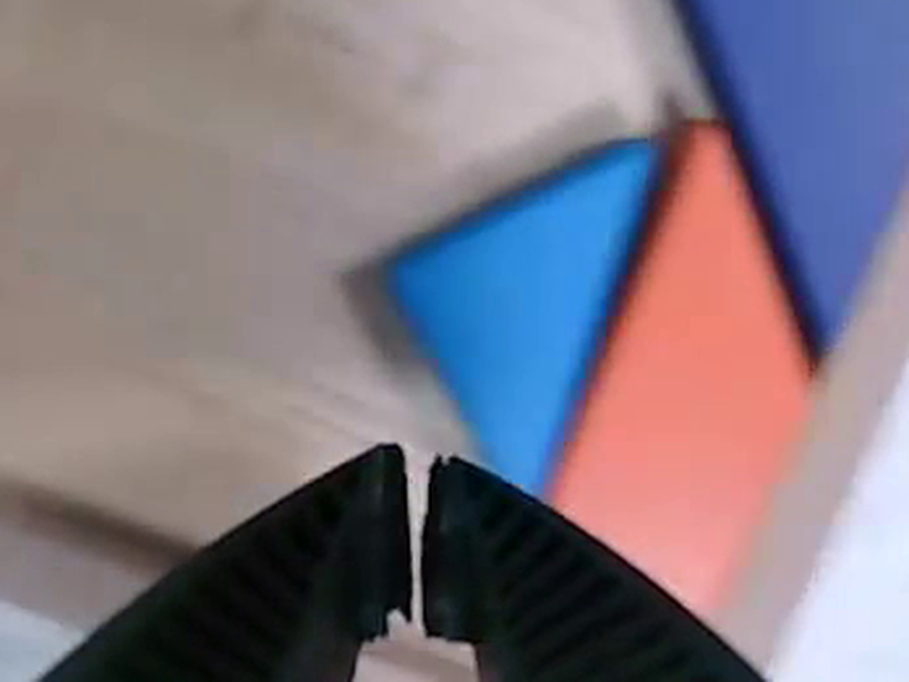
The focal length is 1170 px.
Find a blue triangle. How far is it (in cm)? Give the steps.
Position in the image: (505, 296)
Edge pixels: (409, 250), (603, 321)
Apparent size = sqrt((603 - 409)^2 + (321 - 250)^2) = 207 px
Real size: about 2.3 cm
Distance from the camera = focal length * real size / apparent size = 1170 * 2.3 / 207 = 13.0 cm
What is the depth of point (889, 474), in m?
0.146
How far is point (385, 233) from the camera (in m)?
0.136
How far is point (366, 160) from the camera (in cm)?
13.5
